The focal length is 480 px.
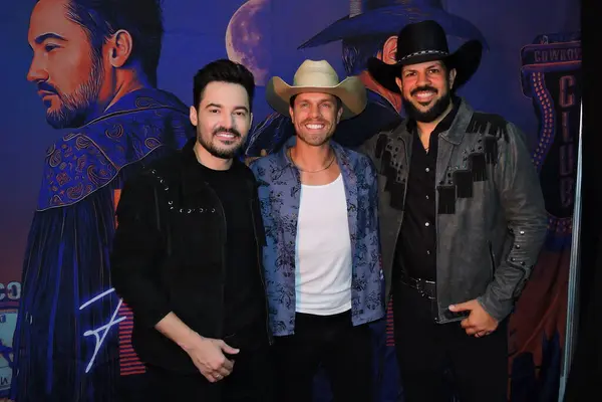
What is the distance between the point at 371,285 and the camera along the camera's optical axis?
2.30m

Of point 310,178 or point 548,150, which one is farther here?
point 548,150

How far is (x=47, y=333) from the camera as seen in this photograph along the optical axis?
261cm

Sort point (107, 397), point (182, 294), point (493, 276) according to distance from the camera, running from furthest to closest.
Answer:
point (107, 397), point (493, 276), point (182, 294)

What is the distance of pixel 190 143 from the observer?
6.48ft

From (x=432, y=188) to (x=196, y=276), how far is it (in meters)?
1.14

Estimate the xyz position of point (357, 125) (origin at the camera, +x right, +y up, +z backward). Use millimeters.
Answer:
(359, 480, -3055)

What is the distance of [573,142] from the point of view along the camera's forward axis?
3268 millimetres

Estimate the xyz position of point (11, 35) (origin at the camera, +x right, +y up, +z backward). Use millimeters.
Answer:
(-1513, 862, -2521)

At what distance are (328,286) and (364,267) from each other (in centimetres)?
20

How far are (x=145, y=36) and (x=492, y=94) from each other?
221cm

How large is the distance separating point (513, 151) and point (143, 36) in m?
2.04

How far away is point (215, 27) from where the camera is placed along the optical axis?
280cm

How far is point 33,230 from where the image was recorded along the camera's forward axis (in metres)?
2.59

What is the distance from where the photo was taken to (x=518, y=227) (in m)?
2.17

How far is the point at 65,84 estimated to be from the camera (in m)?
2.61

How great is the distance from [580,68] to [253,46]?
85.6 inches

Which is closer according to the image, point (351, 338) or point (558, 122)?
point (351, 338)

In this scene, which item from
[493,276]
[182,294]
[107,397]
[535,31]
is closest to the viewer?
[182,294]

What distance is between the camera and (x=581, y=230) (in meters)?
3.17

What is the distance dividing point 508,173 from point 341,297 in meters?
0.94

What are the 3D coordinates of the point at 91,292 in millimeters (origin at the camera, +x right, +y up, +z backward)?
(-1157, -508, -2668)
